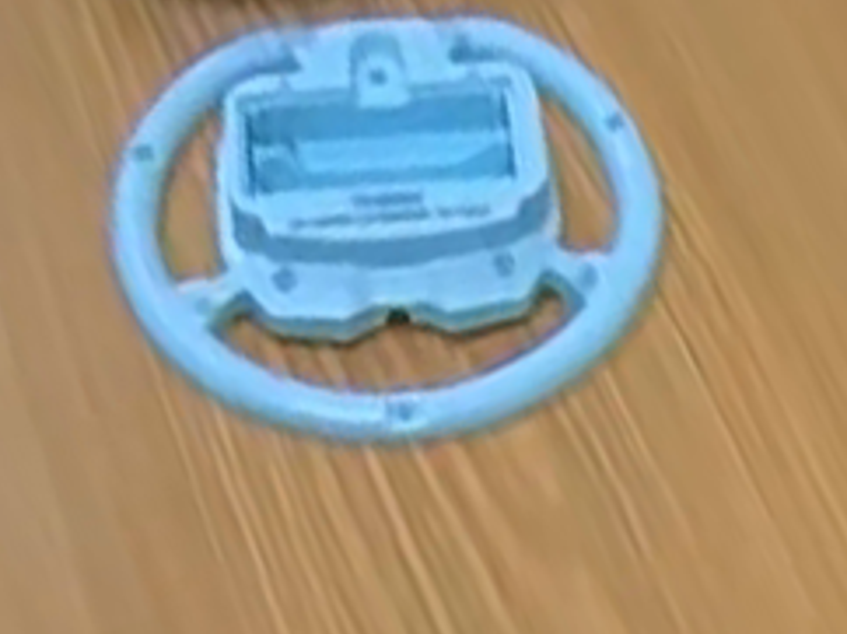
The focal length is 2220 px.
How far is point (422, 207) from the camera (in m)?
0.414
